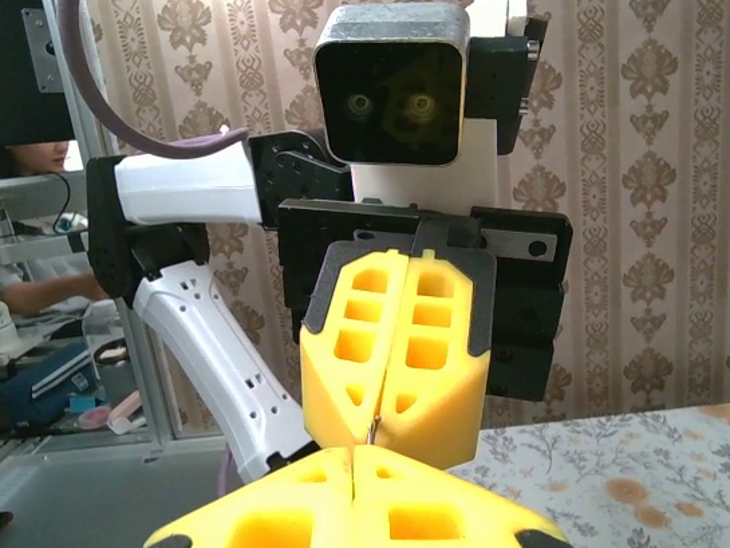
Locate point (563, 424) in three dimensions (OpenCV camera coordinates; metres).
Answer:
(0.255, 0.193, 0.681)

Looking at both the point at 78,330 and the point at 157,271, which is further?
the point at 78,330

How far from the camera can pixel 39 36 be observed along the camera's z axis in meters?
0.744

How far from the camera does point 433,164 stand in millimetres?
168

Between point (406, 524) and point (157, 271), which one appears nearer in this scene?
point (406, 524)

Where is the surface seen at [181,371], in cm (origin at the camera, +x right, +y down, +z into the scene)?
(-26.7, 14.2, 74.8)

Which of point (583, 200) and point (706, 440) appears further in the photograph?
point (583, 200)

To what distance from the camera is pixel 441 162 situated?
0.167 metres

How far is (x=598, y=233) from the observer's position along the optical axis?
0.706 metres

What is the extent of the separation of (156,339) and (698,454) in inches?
27.21

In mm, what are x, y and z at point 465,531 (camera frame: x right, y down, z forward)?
(13, 34, 68)

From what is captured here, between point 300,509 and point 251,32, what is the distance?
67.8cm

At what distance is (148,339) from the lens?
71.9 cm

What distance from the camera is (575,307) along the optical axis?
73.1 centimetres

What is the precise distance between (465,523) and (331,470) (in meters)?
0.022

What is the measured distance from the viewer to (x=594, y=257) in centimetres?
71.4

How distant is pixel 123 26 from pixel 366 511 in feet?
2.415

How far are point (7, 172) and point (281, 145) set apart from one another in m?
0.710

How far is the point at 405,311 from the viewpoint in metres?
0.145

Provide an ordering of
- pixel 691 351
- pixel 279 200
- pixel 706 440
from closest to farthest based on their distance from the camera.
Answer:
pixel 279 200 → pixel 706 440 → pixel 691 351

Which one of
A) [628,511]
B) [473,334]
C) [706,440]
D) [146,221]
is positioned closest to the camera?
[473,334]

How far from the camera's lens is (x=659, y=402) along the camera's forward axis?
2.507ft
